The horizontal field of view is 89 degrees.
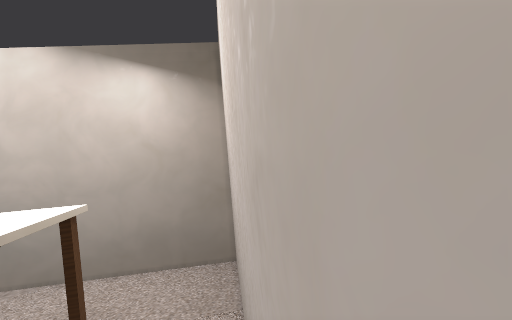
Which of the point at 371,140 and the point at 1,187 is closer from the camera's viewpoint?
the point at 371,140

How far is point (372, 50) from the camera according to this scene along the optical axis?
0.07 meters

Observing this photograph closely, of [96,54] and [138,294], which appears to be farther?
[96,54]

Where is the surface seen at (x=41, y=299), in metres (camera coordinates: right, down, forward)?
(-1.629, 1.059, 1.975)

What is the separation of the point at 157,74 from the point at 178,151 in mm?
698

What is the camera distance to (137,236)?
2.28 metres

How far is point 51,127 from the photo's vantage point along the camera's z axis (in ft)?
7.16

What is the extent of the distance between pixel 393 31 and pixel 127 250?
262.9 centimetres

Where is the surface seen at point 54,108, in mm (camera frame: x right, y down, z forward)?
(-1691, -432, 2183)

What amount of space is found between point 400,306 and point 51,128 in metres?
2.76

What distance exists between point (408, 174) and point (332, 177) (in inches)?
1.76

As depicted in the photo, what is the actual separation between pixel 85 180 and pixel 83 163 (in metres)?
0.15

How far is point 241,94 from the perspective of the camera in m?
0.49

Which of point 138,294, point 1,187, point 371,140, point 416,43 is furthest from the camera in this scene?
point 1,187

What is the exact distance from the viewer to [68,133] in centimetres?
220.0

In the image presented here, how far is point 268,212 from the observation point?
0.929 feet

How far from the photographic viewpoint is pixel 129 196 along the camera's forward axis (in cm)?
227.0

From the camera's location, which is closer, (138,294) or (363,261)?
(363,261)

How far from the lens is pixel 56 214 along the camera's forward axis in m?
1.31

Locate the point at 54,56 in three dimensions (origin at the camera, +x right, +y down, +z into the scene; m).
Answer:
(-1.686, -0.866, 2.176)

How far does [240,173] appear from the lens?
2.368 feet

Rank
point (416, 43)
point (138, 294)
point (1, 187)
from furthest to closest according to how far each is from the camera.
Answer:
1. point (1, 187)
2. point (138, 294)
3. point (416, 43)

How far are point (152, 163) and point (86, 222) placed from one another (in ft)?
2.44
